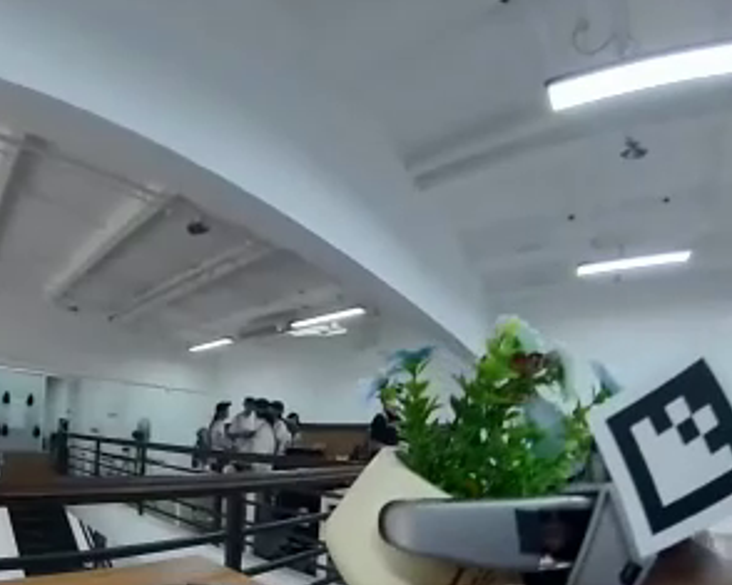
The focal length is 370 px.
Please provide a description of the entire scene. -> The scene is a bright interior with a white beamed ceiling, a sweeping curved edge overhead and several elongated lights. In the foreground, leafy green foliage with pale blue blooms rises from a cream-coloured container, next to a tilted card bearing a black-and-white pattern. Behind a dark railing, several people in light clothing are gathered in the background.
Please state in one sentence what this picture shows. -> The picture shows a white-walled indoor space with a potted plant and a black-and-white marker in the foreground, and a group of people standing beyond a dark railing.
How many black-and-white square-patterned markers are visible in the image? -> There is one such marker visible.
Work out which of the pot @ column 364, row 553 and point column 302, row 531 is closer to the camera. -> The pot @ column 364, row 553
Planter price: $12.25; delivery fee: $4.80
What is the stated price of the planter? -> The stated price of the planter is $12.25.
